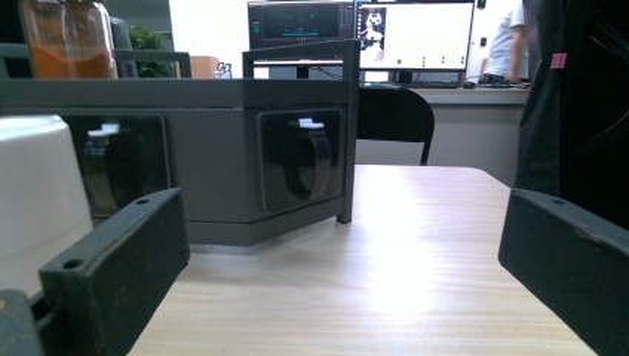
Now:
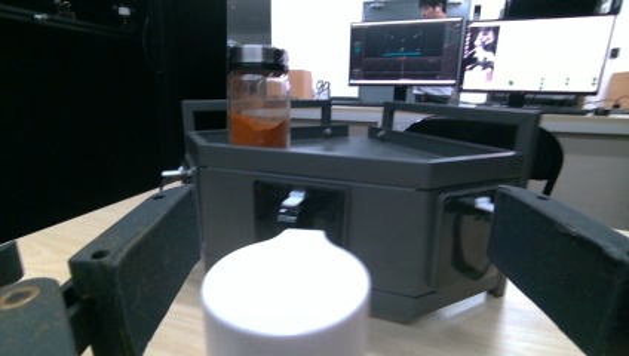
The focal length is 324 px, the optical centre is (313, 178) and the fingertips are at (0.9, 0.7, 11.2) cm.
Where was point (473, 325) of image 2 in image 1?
[316, 247]
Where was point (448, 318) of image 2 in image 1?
[293, 244]
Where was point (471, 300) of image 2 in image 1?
[317, 227]
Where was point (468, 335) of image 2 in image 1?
[308, 255]
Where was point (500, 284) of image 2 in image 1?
[346, 209]
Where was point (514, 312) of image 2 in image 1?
[362, 231]
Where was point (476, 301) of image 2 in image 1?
[324, 229]
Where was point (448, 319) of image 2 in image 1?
[293, 246]
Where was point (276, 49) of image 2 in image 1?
out of view
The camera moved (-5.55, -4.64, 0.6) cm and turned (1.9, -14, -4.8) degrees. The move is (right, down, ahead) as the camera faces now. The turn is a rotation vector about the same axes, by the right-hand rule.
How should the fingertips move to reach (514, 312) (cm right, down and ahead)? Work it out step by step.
Same point in image 1: (362, 231)
Lens distortion: small
Corrected for the turn = (362, 231) rotated by (-1.9, 14, 4.8) degrees = (443, 254)
Shift in x = 443 − 514 = -71 px
Pixels from centre = 443 − 313 = 130 px
Depth = (focal length × move right − pixels from centre × move ahead) ÷ shift = (324 × (-5.55) − 130 × 0.6) ÷ (-71) = (-1798.2 − 78) ÷ (-71) = -1876.2 ÷ (-71) = 26.4 cm
Right of the camera ≈ 16.5 cm
Down from the camera ≈ 11.1 cm
From the fingertips = (right, down, depth) − fingertips = (16.5, 11.1, 26.4) − (0.9, 0.7, 11.2) = (15.6, 10.4, 15.2) cm
Would the fingertips close on that exact spot? no
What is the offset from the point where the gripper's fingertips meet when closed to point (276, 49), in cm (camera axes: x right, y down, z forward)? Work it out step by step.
Same point in image 1: out of view, so can't triangulate
Depth by eye ≈ 30.2 cm
Right of the camera = (x − centre x) × depth ÷ focal length = (276 − 313) × 30.2 ÷ 324 = -3.4 cm
Down from the camera = (y − centre y) × depth ÷ focal length = (49 − 178) × 30.2 ÷ 324 = -12.0 cm
From the fingertips = (right, down, depth) − fingertips = (-3.4, -12.0, 30.2) − (0.9, 0.7, 11.2) = (-4.3, -12.7, 19.0) cm
Would the fingertips close on that exact spot? no
